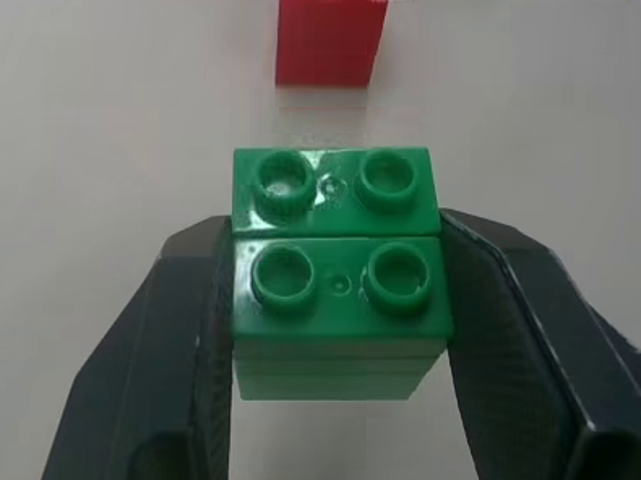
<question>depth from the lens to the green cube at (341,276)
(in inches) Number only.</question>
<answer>3.7</answer>
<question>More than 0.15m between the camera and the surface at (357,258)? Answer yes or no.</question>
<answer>no</answer>
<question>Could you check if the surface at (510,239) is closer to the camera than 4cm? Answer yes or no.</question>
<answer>no</answer>
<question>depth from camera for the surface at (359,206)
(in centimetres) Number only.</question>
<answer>9.9</answer>
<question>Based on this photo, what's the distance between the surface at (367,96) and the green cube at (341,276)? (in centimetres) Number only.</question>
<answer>12.1</answer>
